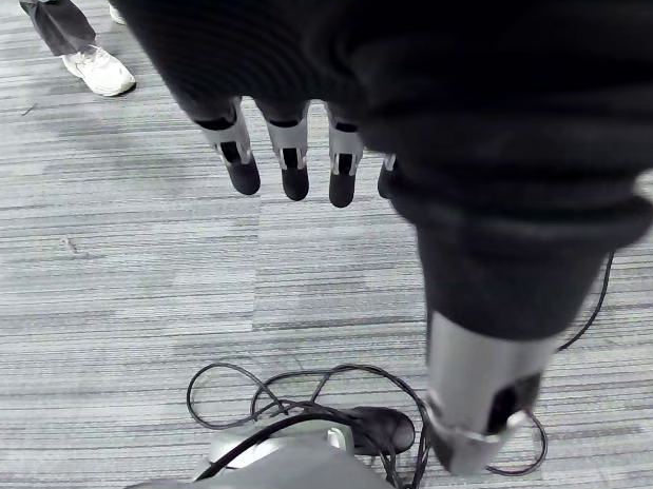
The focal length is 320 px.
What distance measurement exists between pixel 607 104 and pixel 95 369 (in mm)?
704

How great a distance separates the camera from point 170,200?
0.71m

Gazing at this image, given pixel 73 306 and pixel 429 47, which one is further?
pixel 73 306

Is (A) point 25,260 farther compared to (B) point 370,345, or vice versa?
(A) point 25,260

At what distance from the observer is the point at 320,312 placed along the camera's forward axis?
58.2 centimetres

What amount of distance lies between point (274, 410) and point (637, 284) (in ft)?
2.32

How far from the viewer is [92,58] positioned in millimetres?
876

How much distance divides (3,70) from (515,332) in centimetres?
139.9

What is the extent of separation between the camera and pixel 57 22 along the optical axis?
2.636 feet

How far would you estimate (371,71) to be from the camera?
4.9 centimetres

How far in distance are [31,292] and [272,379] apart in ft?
1.65

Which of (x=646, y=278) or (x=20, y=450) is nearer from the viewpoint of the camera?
(x=20, y=450)

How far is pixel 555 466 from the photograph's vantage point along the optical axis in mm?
461

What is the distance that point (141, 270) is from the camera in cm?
64.1

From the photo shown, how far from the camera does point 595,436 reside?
1.561 feet

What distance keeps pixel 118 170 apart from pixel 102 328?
37.4cm

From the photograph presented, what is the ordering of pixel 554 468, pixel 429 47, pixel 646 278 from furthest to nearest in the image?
pixel 646 278
pixel 554 468
pixel 429 47

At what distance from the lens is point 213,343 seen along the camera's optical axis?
56.4 cm

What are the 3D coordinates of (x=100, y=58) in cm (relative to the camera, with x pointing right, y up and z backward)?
(-60.0, 49.4, -87.9)

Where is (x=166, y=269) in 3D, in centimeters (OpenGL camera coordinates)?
(-31.7, -5.0, -63.9)

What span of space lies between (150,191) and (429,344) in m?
0.78

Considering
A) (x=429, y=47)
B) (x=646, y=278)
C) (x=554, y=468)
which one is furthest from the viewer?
(x=646, y=278)

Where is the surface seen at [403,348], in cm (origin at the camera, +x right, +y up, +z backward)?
(13.2, -18.1, -54.3)
